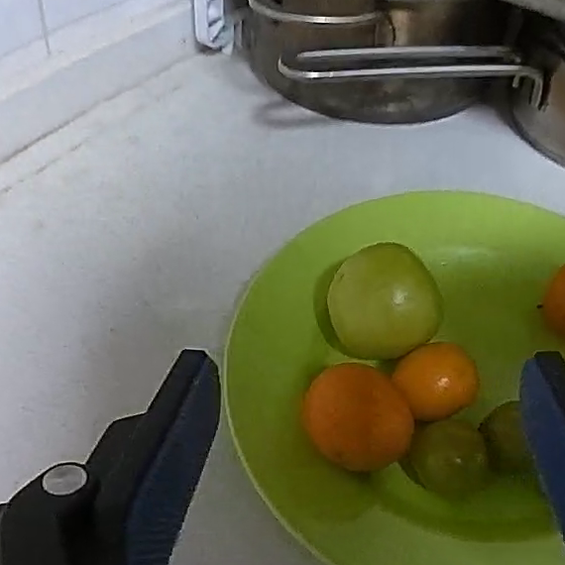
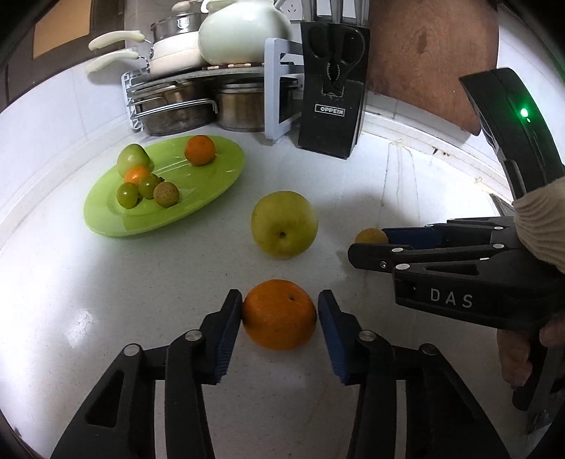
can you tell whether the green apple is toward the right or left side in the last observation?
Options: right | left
left
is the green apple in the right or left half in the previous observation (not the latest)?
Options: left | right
right
